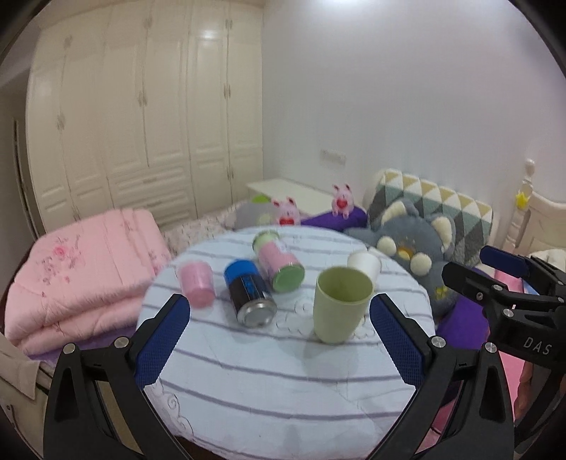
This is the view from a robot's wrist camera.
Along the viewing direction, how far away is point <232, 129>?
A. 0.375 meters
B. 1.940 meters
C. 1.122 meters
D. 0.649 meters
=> B
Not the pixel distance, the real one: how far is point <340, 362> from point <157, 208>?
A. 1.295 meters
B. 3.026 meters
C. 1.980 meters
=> C
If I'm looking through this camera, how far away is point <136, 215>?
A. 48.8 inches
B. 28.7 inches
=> A
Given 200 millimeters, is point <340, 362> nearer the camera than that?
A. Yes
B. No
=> B
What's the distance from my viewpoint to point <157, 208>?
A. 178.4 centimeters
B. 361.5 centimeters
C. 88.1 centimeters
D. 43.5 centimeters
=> A
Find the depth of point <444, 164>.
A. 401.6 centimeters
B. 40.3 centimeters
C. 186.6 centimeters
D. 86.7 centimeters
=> D
